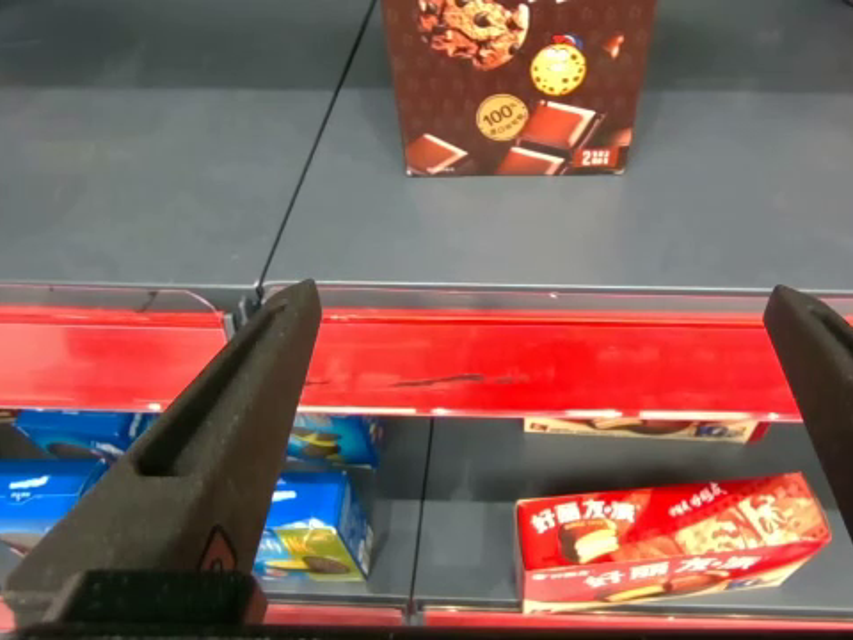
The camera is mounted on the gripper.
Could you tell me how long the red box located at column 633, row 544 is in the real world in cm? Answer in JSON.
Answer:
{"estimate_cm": 24.9}
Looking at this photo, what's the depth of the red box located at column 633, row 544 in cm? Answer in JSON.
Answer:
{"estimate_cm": 46.0}
